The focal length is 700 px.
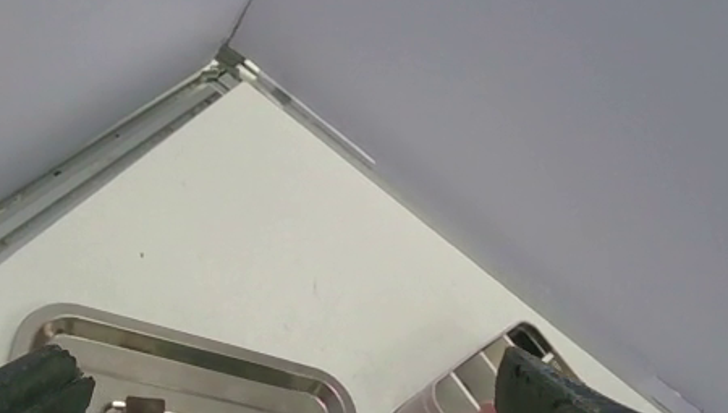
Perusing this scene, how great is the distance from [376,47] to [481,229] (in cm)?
23.0

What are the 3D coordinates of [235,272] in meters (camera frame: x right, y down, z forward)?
(-0.109, 0.057, 0.586)

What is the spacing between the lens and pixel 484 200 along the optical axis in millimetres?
787

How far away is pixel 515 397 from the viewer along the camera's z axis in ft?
0.439

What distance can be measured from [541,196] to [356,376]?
0.300 meters

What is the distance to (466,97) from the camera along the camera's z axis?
2.424ft

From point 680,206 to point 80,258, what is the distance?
558 millimetres

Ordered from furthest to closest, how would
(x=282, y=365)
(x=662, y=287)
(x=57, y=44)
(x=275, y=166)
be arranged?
(x=662, y=287), (x=275, y=166), (x=282, y=365), (x=57, y=44)

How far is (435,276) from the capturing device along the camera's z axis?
0.734 meters

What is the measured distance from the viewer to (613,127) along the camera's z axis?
2.285ft

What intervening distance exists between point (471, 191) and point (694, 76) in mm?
240

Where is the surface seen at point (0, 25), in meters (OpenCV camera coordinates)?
(-0.205, -0.102, 0.390)

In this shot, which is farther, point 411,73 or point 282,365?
point 411,73

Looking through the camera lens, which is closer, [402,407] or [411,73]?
[402,407]

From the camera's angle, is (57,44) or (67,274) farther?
(67,274)

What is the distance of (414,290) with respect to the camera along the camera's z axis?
2.297 feet

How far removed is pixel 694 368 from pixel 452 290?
11.56 inches

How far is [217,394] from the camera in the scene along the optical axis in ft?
1.635

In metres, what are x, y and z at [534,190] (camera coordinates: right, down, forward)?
(0.178, -0.015, 0.759)

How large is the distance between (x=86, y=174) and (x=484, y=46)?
393 mm

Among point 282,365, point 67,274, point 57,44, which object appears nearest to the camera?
point 57,44

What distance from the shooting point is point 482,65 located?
71.6 cm

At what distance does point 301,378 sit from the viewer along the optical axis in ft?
1.773
